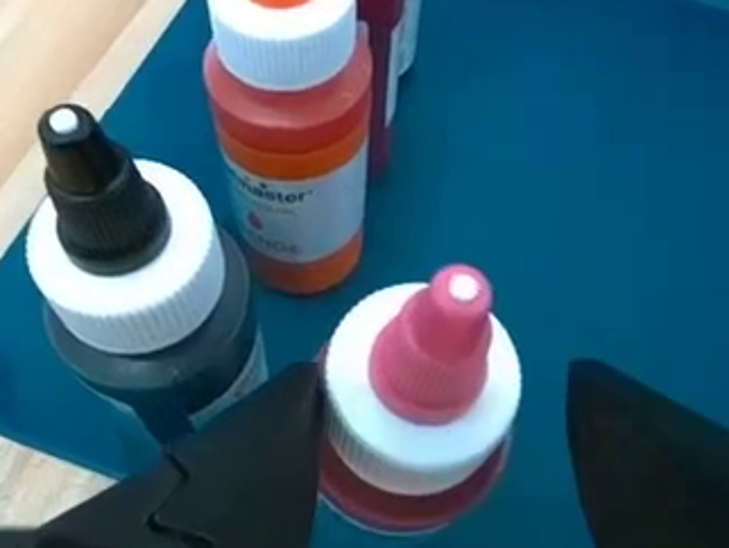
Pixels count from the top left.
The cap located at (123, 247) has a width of 1 inch.
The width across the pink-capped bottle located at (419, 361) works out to 1 inch.
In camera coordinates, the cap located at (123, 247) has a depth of 4 inches.
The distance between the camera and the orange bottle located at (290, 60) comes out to 5 inches.
